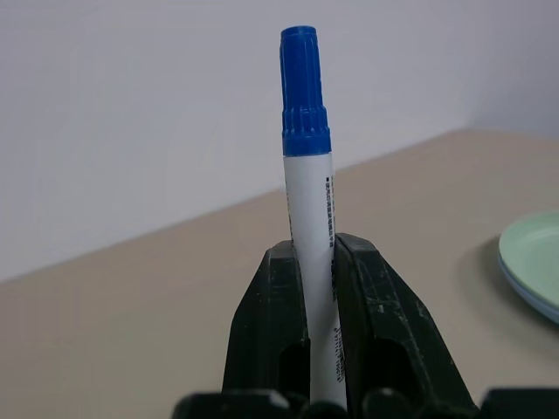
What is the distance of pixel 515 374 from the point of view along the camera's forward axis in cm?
24.0

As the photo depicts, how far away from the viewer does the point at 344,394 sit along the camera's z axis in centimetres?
9.9

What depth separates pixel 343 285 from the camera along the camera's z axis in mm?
82

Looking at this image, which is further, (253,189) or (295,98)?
(253,189)

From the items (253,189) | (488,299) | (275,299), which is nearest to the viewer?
(275,299)

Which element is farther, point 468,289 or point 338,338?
point 468,289

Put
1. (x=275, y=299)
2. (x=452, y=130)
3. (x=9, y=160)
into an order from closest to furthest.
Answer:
(x=275, y=299) → (x=9, y=160) → (x=452, y=130)

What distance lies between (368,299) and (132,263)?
1.510 feet

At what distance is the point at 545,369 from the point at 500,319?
49mm

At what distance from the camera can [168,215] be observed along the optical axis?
1.804 ft

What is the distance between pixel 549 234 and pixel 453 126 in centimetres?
48.0

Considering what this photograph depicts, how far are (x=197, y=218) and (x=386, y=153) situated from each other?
405 millimetres

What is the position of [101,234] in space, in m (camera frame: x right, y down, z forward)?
(-0.270, 0.035, 0.519)

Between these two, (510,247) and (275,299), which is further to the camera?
(510,247)

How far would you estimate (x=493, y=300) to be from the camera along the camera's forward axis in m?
0.30

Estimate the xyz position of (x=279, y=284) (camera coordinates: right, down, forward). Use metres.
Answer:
(0.000, 0.015, 0.073)

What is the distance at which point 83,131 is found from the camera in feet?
1.52

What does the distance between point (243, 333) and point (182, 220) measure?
522mm

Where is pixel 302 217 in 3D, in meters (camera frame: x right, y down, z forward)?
(0.006, 0.002, 0.092)

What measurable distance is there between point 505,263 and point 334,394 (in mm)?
290

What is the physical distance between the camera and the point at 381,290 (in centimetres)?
6.9

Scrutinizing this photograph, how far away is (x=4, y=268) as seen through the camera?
48.0 cm

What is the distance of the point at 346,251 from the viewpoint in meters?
0.08
